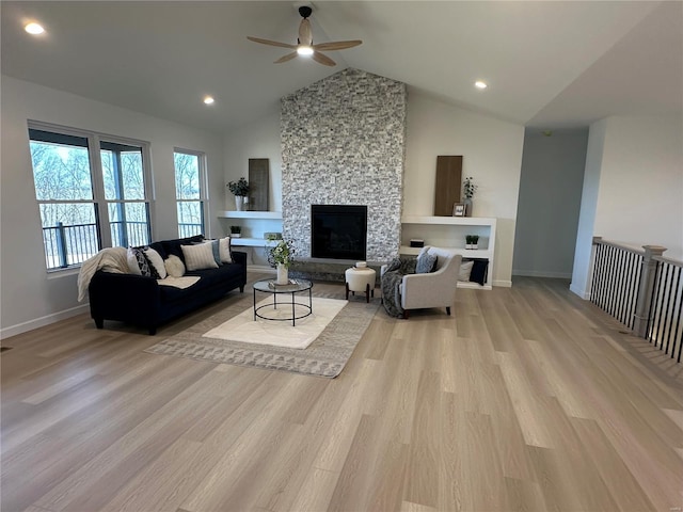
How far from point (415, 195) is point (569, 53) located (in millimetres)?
3663

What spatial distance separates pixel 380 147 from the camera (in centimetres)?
637

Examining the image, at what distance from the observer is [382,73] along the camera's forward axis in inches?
233

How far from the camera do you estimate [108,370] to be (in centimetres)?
328

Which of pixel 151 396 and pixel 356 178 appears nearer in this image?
pixel 151 396

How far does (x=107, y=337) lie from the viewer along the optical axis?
402cm

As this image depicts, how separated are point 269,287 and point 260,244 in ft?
9.92

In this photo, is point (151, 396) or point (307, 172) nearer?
point (151, 396)

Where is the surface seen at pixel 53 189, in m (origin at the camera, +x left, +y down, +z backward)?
(3.42, -0.79, -4.43)

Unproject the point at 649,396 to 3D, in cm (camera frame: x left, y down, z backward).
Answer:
(-243, 111, -294)

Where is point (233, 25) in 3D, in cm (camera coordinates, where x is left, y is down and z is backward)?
(120, -257, -414)

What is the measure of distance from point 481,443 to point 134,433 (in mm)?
2237

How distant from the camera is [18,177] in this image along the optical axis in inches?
156

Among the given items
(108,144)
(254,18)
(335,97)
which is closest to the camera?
(254,18)

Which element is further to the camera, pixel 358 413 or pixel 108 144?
pixel 108 144

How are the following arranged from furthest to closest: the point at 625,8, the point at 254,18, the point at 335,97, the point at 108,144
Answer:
the point at 335,97, the point at 108,144, the point at 254,18, the point at 625,8

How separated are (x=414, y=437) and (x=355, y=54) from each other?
16.8 ft

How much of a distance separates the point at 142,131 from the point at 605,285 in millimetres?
7139

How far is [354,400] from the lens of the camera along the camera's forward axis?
2.85 meters

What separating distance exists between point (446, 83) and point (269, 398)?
15.7ft

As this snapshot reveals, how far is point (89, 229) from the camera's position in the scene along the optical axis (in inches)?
193

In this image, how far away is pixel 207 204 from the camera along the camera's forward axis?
7246 mm

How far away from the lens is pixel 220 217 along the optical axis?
7566mm
